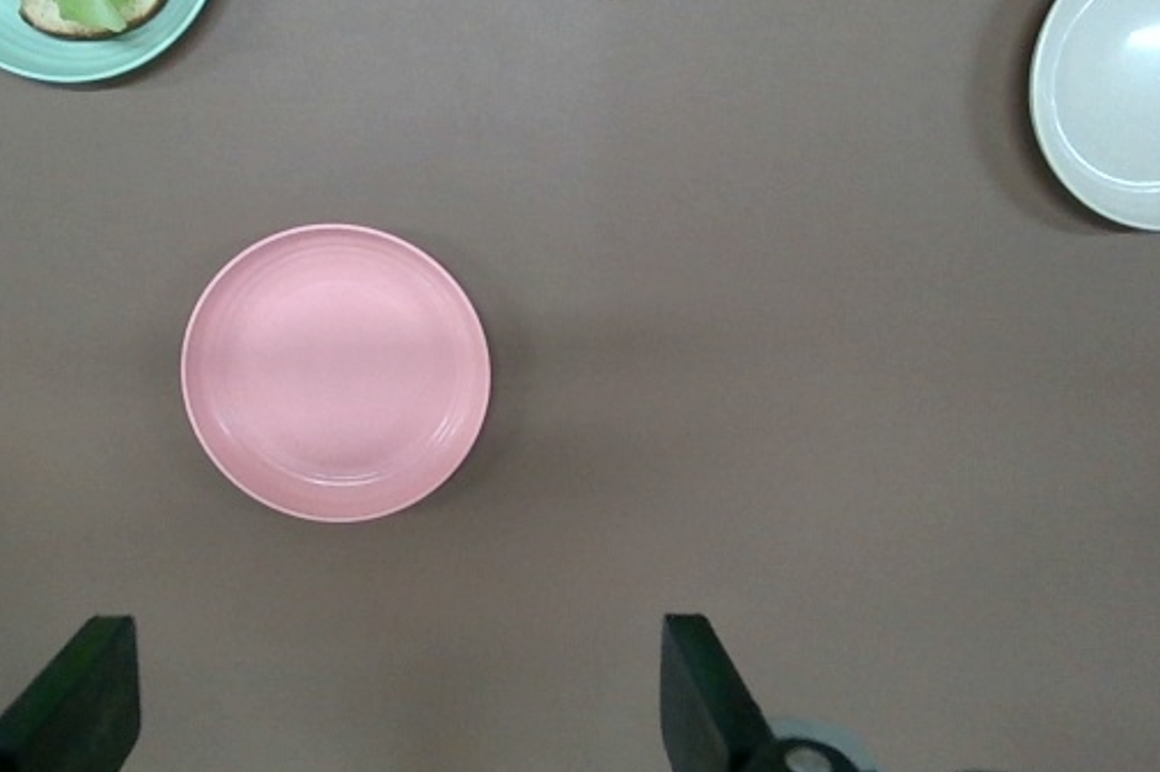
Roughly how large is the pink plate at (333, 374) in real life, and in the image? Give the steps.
Real size ≈ 19.9 cm
Opposite edges: (182, 373), (491, 373)
Size in the image = 491 − 182 = 309 px
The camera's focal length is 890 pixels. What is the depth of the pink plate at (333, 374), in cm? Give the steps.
Depth = focal length × real size / size in the image = 890 × 19.9 / 309 = 57.3 cm
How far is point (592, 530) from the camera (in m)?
0.614
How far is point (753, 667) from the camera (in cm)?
63.2
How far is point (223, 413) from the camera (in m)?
0.587
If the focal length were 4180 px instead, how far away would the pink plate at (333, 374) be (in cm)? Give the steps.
Depth = focal length × real size / size in the image = 4180 × 19.9 / 309 = 269.2 cm
